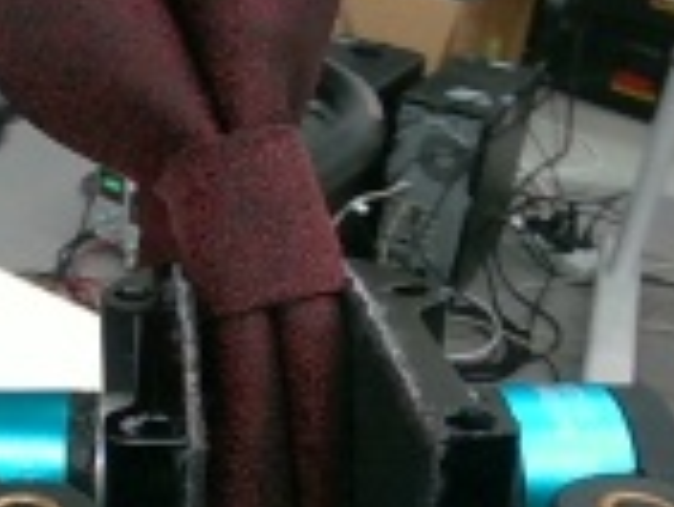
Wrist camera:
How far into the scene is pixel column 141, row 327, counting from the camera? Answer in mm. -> Its depth is about 81 mm.
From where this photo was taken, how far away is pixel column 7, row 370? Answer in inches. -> 16.0 in.
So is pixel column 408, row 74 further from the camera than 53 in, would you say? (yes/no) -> yes
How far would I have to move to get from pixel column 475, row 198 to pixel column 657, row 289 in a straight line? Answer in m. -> Close to 0.452 m.
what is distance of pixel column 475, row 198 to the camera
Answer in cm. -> It's 172.6 cm away.
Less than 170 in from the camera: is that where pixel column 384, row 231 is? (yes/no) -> yes
